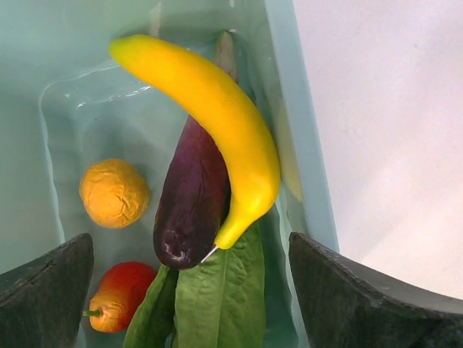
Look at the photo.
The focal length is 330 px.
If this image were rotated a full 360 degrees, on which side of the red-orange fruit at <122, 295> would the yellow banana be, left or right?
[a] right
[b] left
a
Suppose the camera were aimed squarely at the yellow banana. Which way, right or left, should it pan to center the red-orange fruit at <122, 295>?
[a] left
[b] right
a
